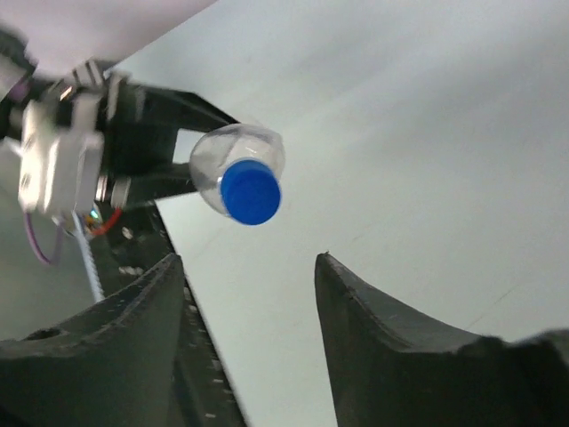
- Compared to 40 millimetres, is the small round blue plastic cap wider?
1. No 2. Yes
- 1.
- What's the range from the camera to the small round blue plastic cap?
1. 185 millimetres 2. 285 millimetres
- 1.
